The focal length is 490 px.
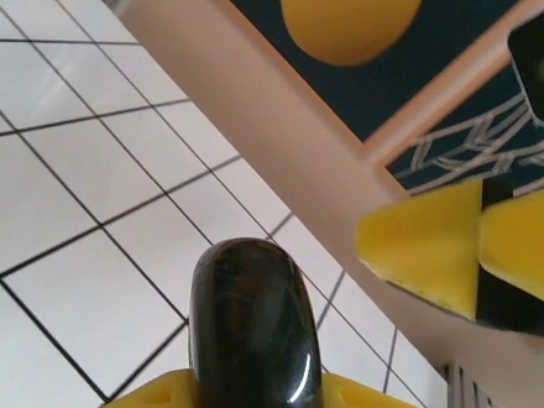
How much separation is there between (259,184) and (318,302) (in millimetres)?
172

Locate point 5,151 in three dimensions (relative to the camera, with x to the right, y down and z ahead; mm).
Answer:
(-198, -39, 354)

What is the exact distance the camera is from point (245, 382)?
0.221 feet

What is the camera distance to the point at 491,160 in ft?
2.037

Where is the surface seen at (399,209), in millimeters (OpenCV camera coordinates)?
(51, 2, 198)

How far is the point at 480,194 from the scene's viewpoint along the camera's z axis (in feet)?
0.666

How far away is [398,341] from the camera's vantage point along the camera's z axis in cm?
61.0

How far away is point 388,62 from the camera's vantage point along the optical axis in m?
0.629

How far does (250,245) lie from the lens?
0.087 metres

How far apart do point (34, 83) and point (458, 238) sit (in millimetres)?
388

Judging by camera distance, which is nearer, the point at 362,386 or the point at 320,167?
the point at 362,386

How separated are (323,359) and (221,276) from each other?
1.373ft

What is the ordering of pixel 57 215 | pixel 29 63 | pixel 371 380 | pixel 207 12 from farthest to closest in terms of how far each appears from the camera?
pixel 207 12, pixel 371 380, pixel 29 63, pixel 57 215

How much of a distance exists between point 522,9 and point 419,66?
122 millimetres

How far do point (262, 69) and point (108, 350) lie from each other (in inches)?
18.69

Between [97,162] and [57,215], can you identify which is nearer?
[57,215]

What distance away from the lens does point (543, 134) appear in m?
0.595

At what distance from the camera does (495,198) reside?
0.202m

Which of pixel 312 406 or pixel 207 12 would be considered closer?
pixel 312 406

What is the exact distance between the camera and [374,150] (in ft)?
2.172

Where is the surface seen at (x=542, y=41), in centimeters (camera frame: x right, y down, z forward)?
(10.2, -6.1, 19.1)

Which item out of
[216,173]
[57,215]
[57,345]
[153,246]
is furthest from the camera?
[216,173]

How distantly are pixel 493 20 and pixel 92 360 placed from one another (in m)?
0.559
